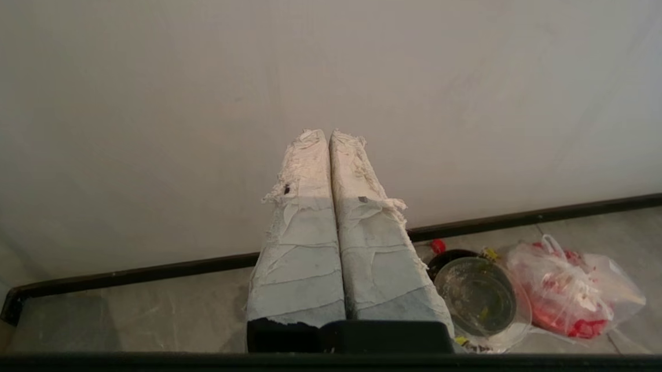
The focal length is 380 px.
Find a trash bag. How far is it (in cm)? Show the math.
Location: (585, 295)
Opposite edges: (531, 306), (611, 259)
Apparent size = √((611 − 531)² + (306 − 259)²) = 93 px
True size ≈ 18.2 cm
Depth = focal length × true size / apparent size = 380 × 18.2 / 93 = 74.4 cm
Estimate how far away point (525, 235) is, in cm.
87.8
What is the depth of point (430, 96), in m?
0.575
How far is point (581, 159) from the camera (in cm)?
74.6
